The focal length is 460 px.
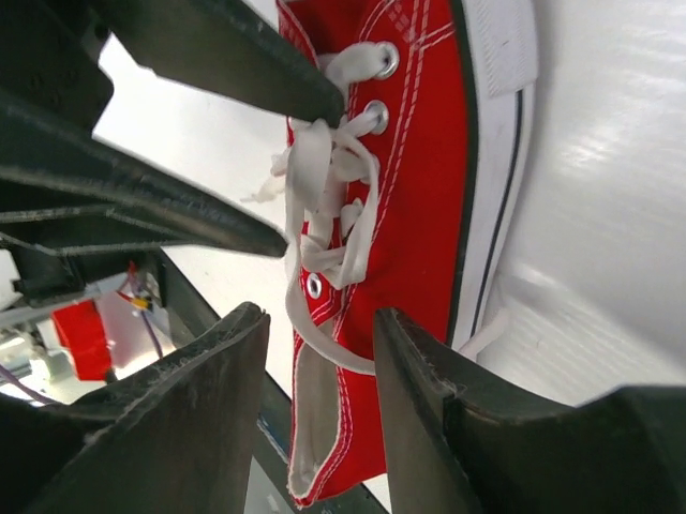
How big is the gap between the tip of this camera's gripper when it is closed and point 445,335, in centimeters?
5.2

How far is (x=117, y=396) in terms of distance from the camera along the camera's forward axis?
0.238 ft

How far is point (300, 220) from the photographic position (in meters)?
0.15

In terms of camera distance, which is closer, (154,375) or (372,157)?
(154,375)

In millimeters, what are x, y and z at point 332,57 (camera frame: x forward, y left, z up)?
(154, 3, 67)

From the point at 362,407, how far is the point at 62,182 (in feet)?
0.43

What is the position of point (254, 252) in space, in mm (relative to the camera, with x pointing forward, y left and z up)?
(122, 23, 1)

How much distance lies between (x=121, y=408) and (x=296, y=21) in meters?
0.14

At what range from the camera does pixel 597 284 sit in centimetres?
15.3

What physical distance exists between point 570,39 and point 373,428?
0.15 meters

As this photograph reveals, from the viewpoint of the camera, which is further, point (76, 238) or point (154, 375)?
point (76, 238)

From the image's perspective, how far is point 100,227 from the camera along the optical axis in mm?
133

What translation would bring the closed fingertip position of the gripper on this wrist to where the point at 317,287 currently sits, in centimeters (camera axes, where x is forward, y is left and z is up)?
(2.3, 0.2, 0.6)

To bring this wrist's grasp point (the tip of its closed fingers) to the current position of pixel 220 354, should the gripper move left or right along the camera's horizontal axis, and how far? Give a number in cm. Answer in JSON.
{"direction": "left", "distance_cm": 1.8}

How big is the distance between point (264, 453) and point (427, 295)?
0.34 meters

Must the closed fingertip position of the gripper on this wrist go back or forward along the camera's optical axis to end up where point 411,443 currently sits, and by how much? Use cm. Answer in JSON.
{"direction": "back", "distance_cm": 5.8}

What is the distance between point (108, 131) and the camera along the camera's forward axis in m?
0.52

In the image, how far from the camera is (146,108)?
405mm

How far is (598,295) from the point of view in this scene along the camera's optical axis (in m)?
0.15

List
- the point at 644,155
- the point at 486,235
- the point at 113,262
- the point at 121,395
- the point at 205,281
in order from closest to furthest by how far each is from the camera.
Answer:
the point at 121,395 < the point at 644,155 < the point at 486,235 < the point at 205,281 < the point at 113,262

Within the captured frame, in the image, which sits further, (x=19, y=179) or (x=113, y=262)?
(x=113, y=262)

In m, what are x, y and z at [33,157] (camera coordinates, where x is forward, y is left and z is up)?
(0.090, 0.063, 0.020)

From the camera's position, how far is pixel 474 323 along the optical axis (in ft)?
0.59

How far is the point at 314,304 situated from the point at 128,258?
47.0 centimetres

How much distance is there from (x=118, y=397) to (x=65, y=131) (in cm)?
5.8

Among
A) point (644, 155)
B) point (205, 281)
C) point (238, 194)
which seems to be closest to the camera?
point (644, 155)

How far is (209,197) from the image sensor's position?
0.11 metres
